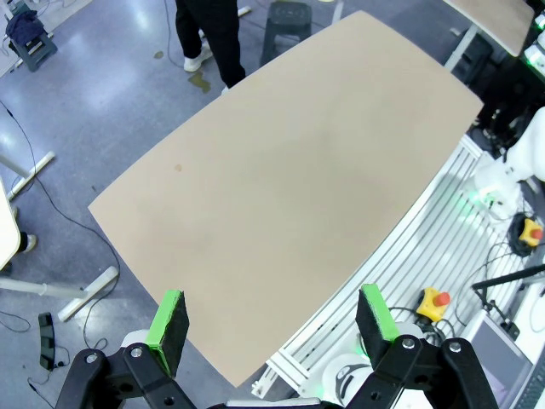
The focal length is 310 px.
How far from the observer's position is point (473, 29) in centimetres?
135.0

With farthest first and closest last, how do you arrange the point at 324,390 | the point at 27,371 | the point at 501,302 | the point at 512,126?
the point at 512,126 → the point at 27,371 → the point at 501,302 → the point at 324,390

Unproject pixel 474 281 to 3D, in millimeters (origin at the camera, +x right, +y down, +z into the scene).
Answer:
(666, 234, 840)

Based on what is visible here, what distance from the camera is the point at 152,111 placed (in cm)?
188.9

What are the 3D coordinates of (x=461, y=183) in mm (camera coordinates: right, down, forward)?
(670, -93, 941)

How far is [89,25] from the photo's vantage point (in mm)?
2216

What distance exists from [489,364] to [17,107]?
11.195 feet

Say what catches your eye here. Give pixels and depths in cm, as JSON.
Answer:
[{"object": "beige table", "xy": [289, 179], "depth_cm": 77.5}]

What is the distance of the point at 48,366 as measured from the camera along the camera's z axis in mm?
1332

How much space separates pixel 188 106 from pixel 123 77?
652 mm

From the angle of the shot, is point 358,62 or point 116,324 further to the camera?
point 116,324

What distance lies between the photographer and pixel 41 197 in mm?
1692

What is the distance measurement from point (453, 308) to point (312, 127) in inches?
27.51

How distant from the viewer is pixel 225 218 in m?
0.740

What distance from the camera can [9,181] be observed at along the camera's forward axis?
170.5cm

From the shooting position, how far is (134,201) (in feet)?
2.456

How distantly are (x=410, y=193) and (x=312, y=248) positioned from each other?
1.019 ft

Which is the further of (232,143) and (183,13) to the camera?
(183,13)
